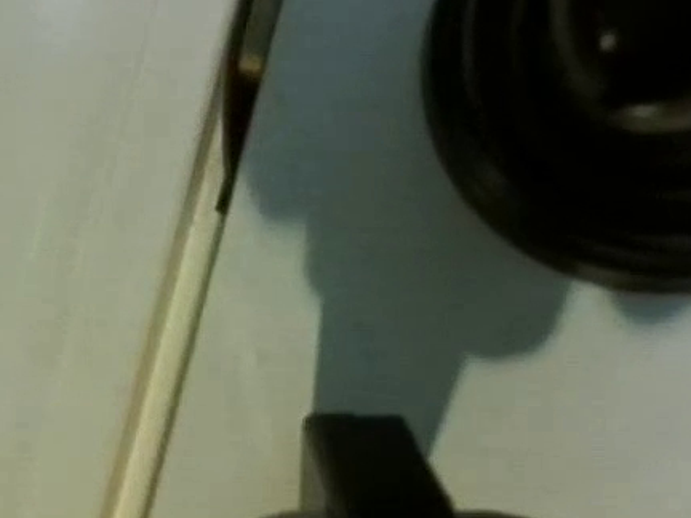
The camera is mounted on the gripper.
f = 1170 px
**Question:** distance camera point (573, 430)
**Answer:** 21.9 centimetres

**Question:** distance camera point (216, 3)
**Answer:** 22.2 centimetres

**Question:** distance camera point (685, 326)
**Answer:** 22.2 centimetres

**Question:** distance camera point (338, 106)
**Answer:** 22.2 centimetres

**Question:** distance camera point (387, 368)
**Answer:** 21.8 centimetres

